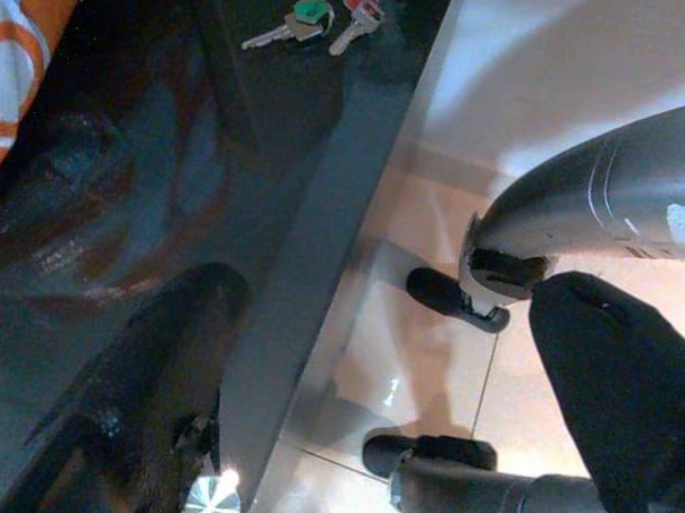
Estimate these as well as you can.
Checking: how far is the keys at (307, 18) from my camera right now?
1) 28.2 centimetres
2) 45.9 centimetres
1
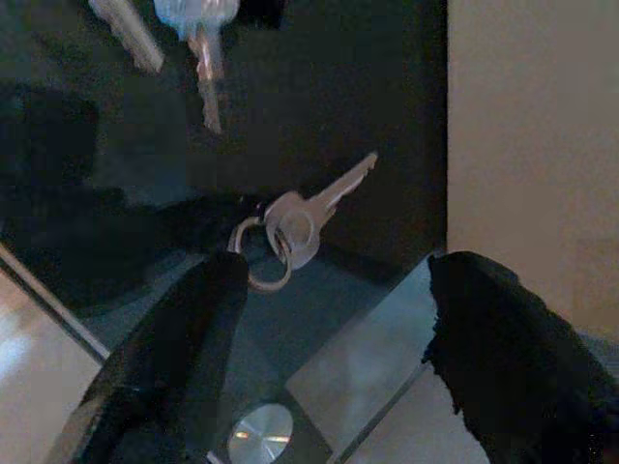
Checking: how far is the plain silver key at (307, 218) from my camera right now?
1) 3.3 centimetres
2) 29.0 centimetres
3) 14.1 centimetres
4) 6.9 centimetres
3
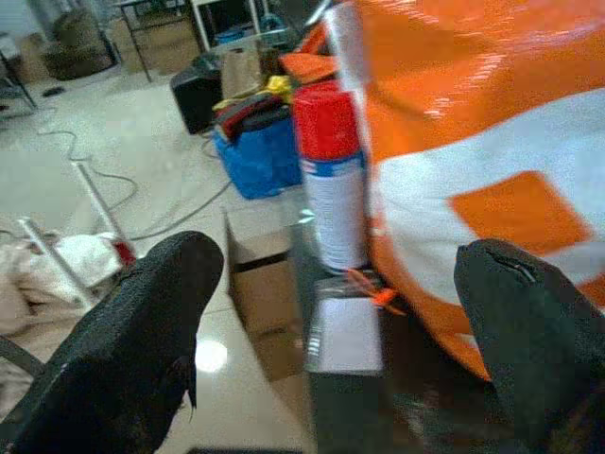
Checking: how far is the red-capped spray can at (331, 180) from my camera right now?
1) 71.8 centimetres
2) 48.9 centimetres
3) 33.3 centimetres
3
